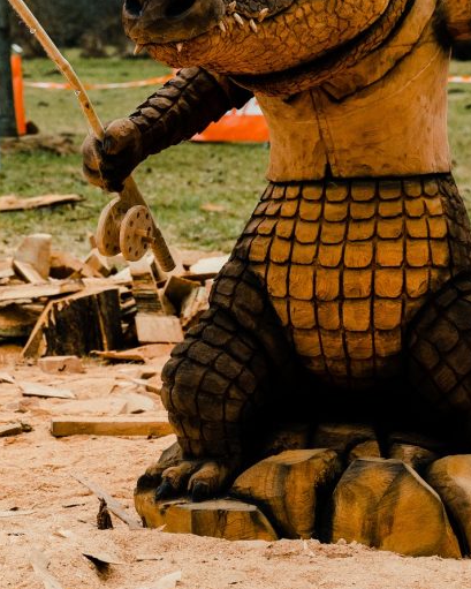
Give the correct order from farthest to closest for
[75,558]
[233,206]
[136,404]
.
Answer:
[233,206], [136,404], [75,558]

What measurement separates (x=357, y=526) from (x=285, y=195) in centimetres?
78

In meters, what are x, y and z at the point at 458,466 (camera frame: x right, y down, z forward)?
(0.50, 0.38, 3.00)

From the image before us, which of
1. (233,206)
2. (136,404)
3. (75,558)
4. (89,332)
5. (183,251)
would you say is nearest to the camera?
(75,558)

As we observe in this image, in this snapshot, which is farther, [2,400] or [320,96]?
[2,400]

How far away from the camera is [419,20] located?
2.97 metres

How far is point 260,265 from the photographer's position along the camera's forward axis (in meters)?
3.15

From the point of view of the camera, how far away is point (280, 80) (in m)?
2.88

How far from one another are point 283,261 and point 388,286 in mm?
253

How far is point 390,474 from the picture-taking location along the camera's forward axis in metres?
2.95

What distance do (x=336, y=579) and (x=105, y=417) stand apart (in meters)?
1.82

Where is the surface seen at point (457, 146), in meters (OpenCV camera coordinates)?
(2.47, -1.64, 14.58)

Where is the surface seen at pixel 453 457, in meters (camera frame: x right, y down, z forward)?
(0.49, 0.36, 3.03)

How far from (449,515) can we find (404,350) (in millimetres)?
384

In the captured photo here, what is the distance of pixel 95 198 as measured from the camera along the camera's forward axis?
11423 mm

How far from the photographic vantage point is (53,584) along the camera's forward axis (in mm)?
2732

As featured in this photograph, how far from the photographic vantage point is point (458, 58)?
2739 centimetres

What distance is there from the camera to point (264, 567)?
2.81m

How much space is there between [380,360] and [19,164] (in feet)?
37.4

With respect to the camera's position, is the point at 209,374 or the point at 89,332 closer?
the point at 209,374

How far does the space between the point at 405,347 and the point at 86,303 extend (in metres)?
2.87

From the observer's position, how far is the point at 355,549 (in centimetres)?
292

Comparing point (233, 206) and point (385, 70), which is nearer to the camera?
point (385, 70)
